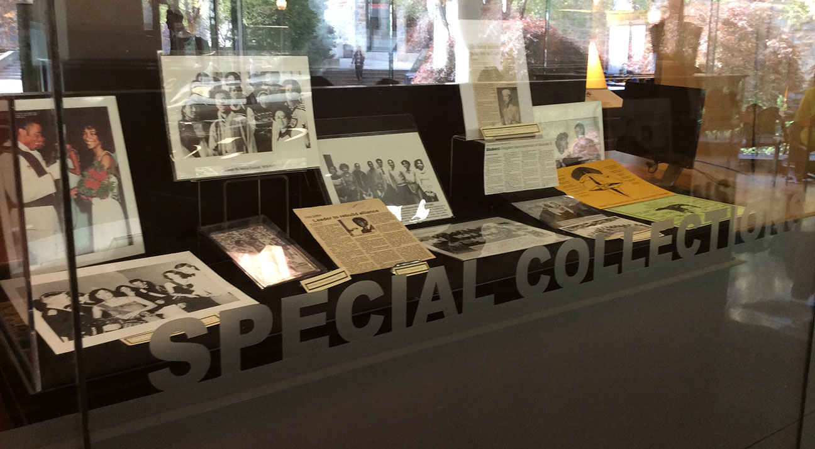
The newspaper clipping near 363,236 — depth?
The z-distance from the camera to the newspaper clipping near 363,236 is 1.41 metres.

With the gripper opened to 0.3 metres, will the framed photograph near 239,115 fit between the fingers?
yes

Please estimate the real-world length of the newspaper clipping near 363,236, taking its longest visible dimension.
Judging from the image, the newspaper clipping near 363,236 is about 0.22 metres long.

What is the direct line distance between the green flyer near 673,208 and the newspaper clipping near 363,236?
The distance from the green flyer near 673,208 to the newspaper clipping near 363,236 is 0.67 metres.

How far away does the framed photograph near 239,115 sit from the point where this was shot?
The camera is separated from the framed photograph near 239,115 by 1.35 metres.

